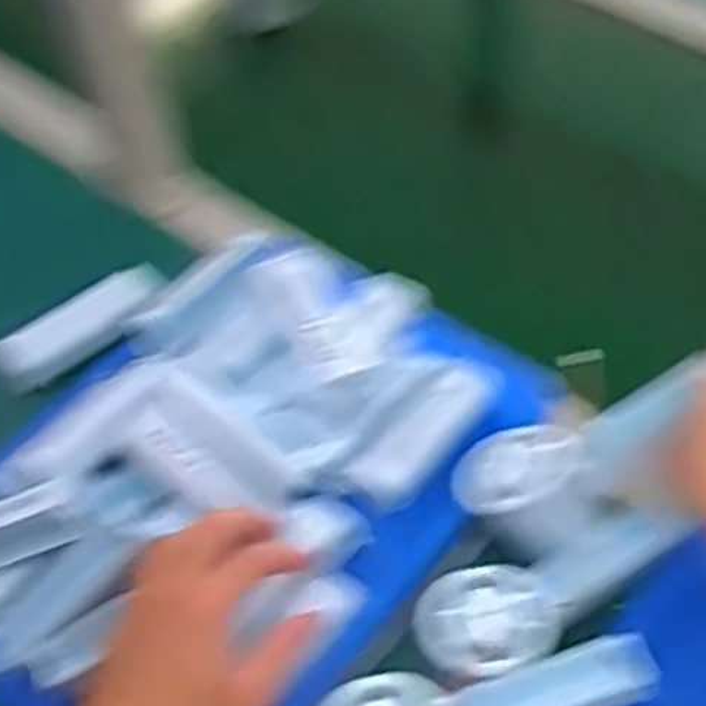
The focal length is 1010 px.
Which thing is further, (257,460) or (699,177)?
(699,177)

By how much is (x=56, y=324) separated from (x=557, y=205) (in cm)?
62.3

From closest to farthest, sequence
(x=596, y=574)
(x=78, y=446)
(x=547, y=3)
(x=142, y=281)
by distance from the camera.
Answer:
(x=596, y=574) → (x=78, y=446) → (x=142, y=281) → (x=547, y=3)

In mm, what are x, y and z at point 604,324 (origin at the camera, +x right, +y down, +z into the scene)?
(300, -34, 1197)

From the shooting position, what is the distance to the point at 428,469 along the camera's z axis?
23.31 inches

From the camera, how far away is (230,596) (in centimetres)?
48.5

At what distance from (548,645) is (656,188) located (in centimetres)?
75.1

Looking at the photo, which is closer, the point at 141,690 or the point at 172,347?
the point at 141,690

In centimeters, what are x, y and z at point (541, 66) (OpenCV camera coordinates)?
(19.2, -29.0, 104.8)

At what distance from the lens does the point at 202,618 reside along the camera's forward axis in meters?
0.473

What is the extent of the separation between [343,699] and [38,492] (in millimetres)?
210

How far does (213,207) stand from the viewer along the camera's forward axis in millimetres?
806

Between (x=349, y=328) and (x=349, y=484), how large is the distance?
98mm

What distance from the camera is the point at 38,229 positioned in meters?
0.875

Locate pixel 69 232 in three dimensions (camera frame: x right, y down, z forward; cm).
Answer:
(-23.7, -10.0, 87.8)

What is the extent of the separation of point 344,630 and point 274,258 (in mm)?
234

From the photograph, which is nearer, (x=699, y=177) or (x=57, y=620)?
(x=57, y=620)

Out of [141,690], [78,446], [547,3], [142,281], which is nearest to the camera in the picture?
[141,690]

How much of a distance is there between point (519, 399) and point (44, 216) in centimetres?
45.5

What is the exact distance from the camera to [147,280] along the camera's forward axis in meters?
0.712

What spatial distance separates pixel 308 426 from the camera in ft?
2.029

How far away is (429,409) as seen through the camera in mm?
609

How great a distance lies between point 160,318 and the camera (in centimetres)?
65.4
